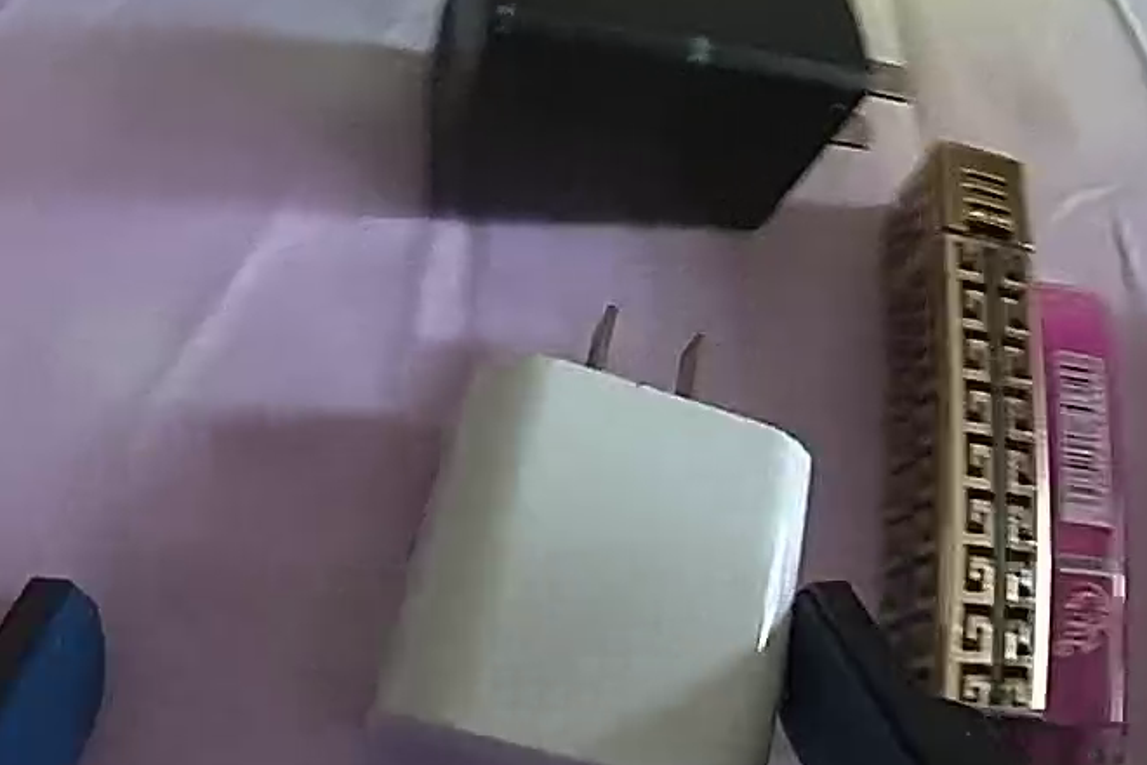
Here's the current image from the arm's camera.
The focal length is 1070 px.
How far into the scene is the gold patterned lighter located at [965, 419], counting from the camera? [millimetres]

123

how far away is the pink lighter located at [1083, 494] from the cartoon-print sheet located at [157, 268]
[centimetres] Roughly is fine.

13

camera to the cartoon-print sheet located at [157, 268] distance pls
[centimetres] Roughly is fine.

14

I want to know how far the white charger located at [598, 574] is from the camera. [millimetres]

106

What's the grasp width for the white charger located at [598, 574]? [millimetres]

40

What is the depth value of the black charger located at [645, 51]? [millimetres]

119

